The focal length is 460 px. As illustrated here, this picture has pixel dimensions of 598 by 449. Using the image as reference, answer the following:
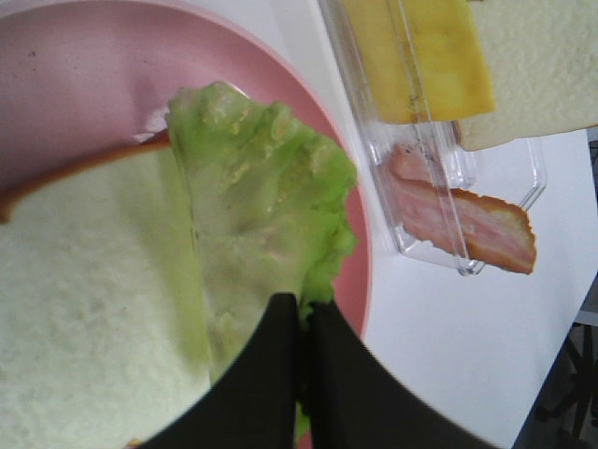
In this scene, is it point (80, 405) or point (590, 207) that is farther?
point (590, 207)

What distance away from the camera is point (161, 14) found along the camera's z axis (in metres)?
0.164

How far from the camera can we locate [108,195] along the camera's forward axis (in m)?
0.156

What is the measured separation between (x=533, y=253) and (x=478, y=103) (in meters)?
0.080

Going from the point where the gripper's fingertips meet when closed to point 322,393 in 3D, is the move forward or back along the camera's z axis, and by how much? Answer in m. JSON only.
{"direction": "back", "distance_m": 0.043}

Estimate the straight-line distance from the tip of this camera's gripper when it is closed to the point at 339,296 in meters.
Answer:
0.122

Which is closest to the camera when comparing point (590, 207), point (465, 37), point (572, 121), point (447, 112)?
point (465, 37)

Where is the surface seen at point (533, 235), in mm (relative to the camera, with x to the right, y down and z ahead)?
(116, 15, 227)

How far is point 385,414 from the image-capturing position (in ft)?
0.220

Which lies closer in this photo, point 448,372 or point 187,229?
point 187,229

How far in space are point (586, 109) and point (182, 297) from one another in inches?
10.74

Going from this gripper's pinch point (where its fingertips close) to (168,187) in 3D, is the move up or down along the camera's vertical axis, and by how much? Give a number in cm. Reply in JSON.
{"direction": "up", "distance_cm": 3.8}

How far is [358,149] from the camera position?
28.1 cm

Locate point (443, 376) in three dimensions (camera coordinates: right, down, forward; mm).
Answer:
(110, 130, 350)

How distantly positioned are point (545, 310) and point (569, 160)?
0.177 meters

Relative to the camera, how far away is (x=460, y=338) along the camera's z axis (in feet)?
1.205

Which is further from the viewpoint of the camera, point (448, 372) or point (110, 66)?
point (448, 372)

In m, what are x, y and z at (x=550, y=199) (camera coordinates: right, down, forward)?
(0.272, -0.005, 0.499)

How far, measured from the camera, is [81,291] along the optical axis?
14.9 cm

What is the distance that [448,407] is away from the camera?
355 mm

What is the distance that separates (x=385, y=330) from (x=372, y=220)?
0.073m

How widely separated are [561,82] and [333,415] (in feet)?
0.977

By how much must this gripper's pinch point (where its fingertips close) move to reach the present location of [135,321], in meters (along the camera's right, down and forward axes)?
(-0.056, 0.008, 0.038)

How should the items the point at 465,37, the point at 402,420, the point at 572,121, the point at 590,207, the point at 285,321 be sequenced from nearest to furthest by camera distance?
the point at 402,420 < the point at 285,321 < the point at 465,37 < the point at 572,121 < the point at 590,207

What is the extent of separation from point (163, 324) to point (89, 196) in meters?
0.051

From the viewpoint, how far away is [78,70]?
0.165 metres

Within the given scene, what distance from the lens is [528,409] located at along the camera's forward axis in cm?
46.2
